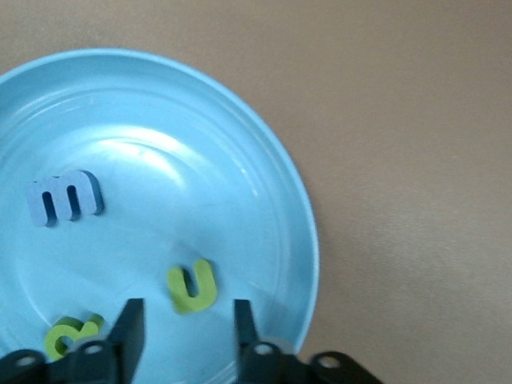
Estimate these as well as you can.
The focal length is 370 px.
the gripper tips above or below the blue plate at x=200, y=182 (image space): below
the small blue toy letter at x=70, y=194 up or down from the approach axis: up
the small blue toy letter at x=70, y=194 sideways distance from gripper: left by 6 cm
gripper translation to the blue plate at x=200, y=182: right by 1 cm, then up by 7 cm, then forward by 3 cm
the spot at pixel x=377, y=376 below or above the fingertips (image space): below
